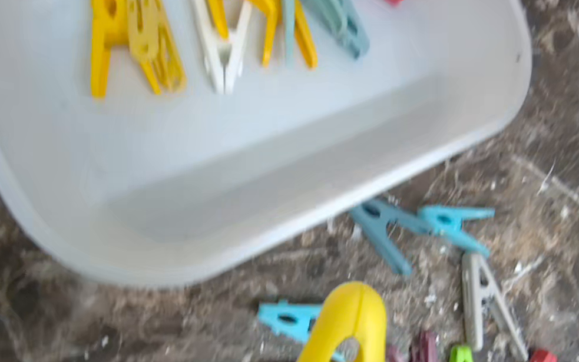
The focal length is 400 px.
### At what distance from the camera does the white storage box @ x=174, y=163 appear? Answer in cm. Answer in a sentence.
I'd say 22.1cm.

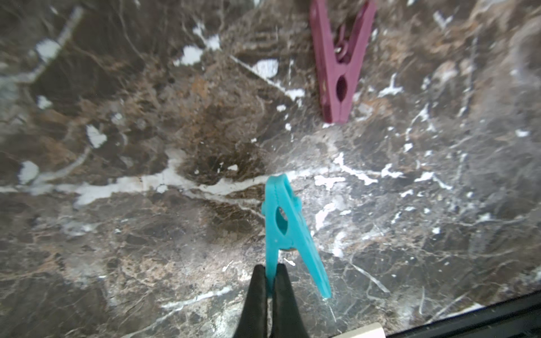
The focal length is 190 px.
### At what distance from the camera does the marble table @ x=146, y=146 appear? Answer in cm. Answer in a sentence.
I'd say 10.2cm.

